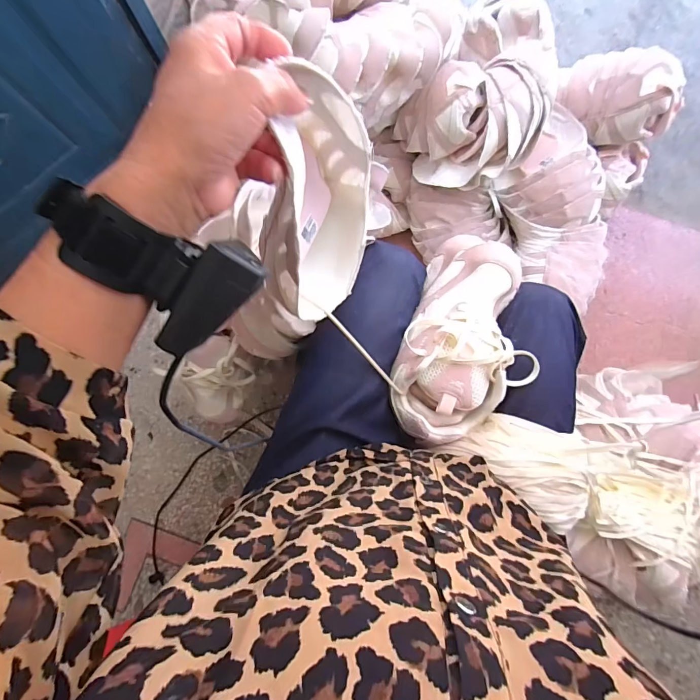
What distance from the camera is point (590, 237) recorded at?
75.2 centimetres

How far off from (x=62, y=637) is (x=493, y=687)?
0.21 metres

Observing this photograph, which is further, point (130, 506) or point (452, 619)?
point (130, 506)

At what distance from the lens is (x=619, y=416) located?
754 millimetres

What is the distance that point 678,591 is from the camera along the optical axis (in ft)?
2.27

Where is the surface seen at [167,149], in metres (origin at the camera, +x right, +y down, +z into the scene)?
(-0.083, -0.091, 0.185)

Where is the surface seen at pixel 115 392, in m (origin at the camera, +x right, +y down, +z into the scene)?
(-0.132, 0.024, 0.229)

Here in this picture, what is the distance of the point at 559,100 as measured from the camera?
78.4cm

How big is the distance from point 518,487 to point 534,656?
0.24 meters

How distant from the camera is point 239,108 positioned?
0.19 meters

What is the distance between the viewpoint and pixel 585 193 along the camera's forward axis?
731 mm

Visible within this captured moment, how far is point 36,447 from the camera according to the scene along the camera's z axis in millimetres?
197

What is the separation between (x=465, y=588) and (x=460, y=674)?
0.06m

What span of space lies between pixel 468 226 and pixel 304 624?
29.93 inches

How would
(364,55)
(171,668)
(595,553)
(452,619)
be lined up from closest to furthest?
(171,668), (452,619), (364,55), (595,553)

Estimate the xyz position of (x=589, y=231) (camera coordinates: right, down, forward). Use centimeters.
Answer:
(44.3, -21.9, 75.1)

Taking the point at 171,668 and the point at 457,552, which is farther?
the point at 457,552

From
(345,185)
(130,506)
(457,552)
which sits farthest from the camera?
(130,506)

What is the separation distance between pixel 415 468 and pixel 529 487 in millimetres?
131

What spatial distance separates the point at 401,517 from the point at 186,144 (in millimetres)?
277

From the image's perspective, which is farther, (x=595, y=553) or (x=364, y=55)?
(x=595, y=553)

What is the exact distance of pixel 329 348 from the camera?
47.1 centimetres

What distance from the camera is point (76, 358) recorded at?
0.20 meters
